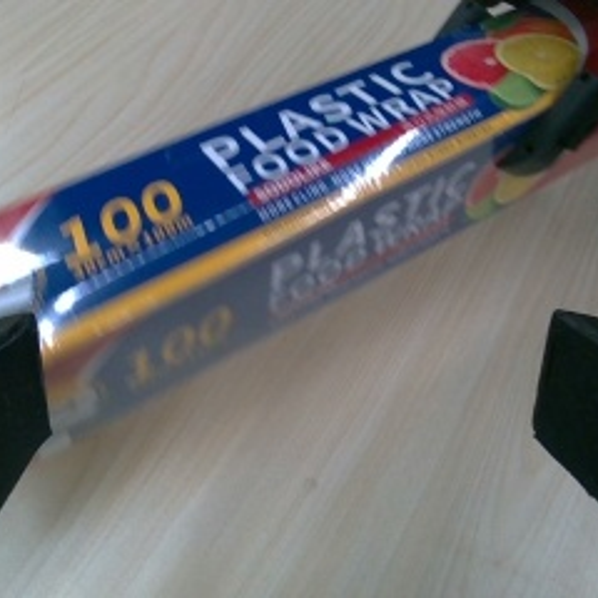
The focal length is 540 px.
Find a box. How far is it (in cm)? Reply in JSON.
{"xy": [165, 257], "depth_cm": 14.7}
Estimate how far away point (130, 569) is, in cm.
20.9
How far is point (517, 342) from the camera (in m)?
0.274
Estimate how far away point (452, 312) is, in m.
0.278
